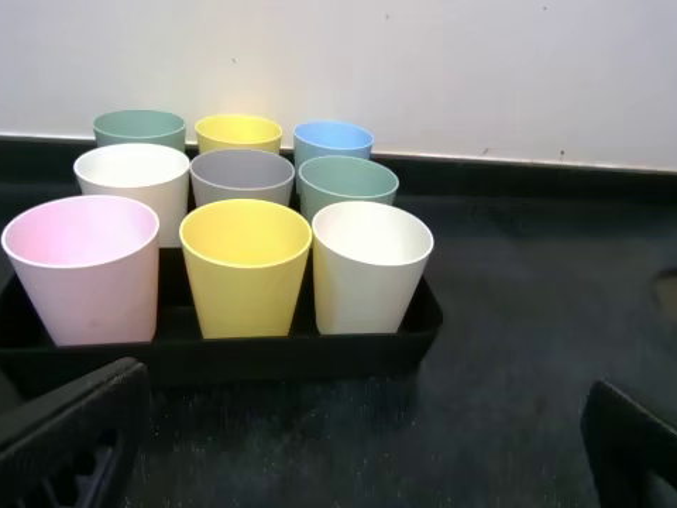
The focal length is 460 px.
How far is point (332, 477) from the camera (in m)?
0.234
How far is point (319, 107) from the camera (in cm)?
46.1
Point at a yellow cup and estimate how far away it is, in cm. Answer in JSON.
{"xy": [244, 234], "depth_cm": 28.8}
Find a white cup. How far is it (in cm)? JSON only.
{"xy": [373, 239], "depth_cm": 30.8}
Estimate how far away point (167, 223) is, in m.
0.328
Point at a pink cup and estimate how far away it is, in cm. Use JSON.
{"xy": [81, 240], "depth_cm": 26.9}
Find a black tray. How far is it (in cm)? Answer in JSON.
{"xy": [188, 360], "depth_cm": 25.8}
